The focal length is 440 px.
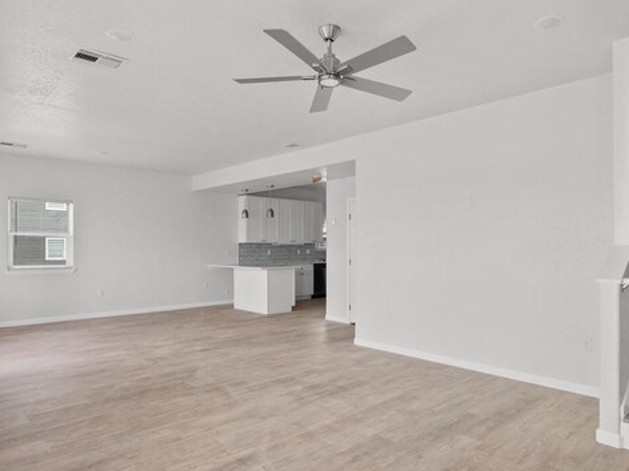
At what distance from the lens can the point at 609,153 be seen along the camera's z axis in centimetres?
360

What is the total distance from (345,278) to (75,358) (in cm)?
405

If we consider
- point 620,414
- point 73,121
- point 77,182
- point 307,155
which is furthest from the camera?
point 77,182

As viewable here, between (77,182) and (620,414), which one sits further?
(77,182)

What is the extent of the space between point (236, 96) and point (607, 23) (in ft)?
10.7

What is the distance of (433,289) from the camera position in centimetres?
498

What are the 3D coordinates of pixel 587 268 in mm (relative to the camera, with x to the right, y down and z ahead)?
(2418, 289, 3738)

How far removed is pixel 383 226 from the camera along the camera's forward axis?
5.61m

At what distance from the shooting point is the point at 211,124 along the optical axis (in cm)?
574

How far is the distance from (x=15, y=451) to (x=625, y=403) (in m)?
4.05

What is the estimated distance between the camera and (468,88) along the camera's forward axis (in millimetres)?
4151

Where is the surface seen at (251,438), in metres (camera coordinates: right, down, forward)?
(-0.43, 1.42, 3.11)

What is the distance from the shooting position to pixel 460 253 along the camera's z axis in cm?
473

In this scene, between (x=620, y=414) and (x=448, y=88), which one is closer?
(x=620, y=414)

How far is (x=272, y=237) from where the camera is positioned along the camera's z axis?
10.7 metres

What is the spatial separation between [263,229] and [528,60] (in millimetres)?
7773

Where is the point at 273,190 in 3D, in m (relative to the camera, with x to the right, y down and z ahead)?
(-0.95, -1.07, 10.93)

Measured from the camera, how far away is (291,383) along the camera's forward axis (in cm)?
430

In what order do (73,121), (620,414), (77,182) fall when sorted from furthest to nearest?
1. (77,182)
2. (73,121)
3. (620,414)

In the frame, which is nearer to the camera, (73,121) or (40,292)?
(73,121)

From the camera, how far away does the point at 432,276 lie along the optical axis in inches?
197

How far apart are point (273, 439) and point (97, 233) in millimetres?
6890

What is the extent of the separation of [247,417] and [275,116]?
3.34 meters
